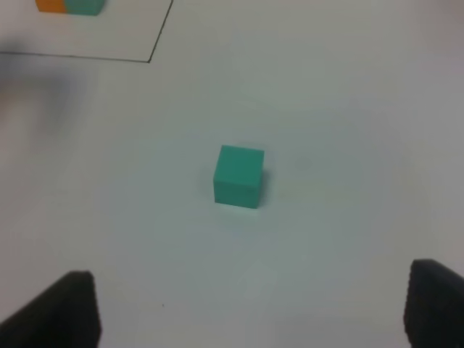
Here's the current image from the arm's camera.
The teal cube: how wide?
approximately 1.7 inches
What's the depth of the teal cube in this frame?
approximately 15.4 inches
